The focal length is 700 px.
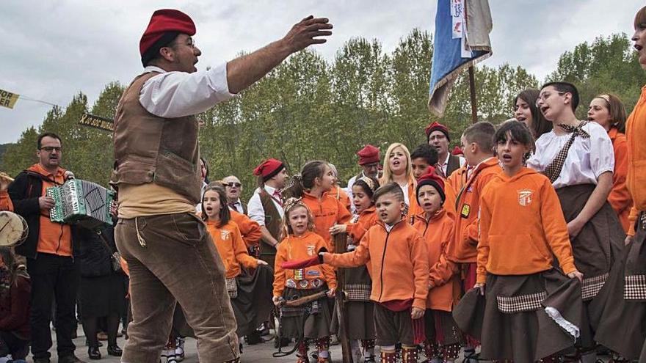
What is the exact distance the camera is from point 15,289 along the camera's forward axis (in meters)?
7.00

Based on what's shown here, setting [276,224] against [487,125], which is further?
[276,224]

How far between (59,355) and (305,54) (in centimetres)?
3105

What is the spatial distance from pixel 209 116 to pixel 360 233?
33.7 m

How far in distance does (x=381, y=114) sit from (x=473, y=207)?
95.0 feet

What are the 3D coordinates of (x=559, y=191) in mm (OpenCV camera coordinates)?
(1660, 67, 4938)

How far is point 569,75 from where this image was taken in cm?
6262

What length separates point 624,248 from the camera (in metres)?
4.36

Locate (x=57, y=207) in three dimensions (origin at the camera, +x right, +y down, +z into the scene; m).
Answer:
(-2.71, 0.27, 7.16)

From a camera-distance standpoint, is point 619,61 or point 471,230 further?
point 619,61

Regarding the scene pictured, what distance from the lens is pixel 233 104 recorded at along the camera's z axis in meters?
38.7

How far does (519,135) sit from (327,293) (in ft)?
8.42

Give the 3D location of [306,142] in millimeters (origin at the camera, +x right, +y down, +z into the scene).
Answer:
(-808, -1902, 34312)

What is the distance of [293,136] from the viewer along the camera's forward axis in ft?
115

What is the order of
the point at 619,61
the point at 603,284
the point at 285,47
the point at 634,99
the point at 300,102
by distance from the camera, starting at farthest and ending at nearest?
the point at 619,61, the point at 634,99, the point at 300,102, the point at 603,284, the point at 285,47

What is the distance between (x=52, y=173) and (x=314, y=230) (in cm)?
289

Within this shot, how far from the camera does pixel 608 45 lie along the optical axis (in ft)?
209

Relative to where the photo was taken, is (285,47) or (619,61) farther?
(619,61)

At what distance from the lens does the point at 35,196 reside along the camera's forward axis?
7219 millimetres

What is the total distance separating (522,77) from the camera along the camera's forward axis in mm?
38156

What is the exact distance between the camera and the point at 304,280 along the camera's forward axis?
6.60 m

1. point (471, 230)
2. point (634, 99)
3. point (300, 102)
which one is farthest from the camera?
point (634, 99)

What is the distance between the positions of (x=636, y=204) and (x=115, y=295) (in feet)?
20.9
